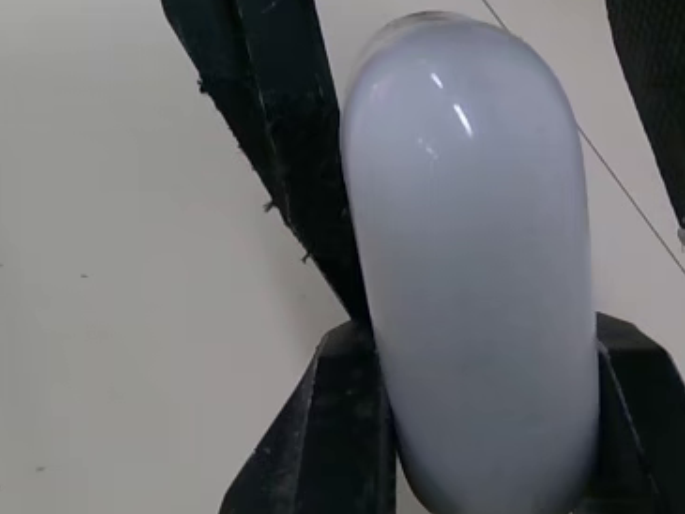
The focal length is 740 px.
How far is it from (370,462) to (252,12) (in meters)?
0.048

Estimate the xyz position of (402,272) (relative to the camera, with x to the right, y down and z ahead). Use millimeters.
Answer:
(6, 1, 67)

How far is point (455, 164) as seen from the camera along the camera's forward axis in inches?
2.51

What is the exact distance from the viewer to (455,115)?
0.065 meters

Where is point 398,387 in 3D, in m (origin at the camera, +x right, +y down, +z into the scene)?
(0.006, 0.013, 0.071)

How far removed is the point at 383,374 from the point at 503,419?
0.043 feet

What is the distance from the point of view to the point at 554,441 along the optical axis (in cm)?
6.8

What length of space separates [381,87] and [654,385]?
39 millimetres

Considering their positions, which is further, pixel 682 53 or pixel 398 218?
pixel 682 53

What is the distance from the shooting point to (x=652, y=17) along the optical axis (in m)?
0.093

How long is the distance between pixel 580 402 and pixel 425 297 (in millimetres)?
19

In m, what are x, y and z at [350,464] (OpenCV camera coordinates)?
(0.001, 0.018, 0.064)

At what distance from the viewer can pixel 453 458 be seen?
0.070 m

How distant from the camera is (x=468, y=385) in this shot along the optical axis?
0.220 feet

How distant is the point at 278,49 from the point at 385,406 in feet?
0.131

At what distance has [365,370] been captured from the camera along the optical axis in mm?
75

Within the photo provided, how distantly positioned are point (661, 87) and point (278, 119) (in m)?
0.052

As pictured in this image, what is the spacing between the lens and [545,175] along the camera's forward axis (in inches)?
2.56

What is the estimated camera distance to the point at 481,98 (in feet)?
0.214

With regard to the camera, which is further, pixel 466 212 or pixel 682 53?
pixel 682 53
